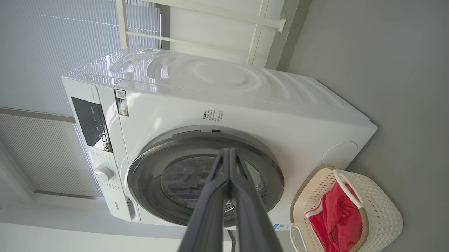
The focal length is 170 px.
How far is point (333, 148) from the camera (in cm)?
47.9
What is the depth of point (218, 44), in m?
1.179
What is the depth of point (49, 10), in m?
1.038
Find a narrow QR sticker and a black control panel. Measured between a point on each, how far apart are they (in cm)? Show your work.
Narrow QR sticker: at (121, 101), depth ≈ 40.3 cm
Black control panel: at (91, 120), depth ≈ 44.7 cm
Gap across the image ≈ 11.4 cm
Depth gap = 44.7 - 40.3 = 4.4 cm
Total distance = √(gap across the image² + depth gap²) = √(11.4² + 4.4²) = 12.2 cm
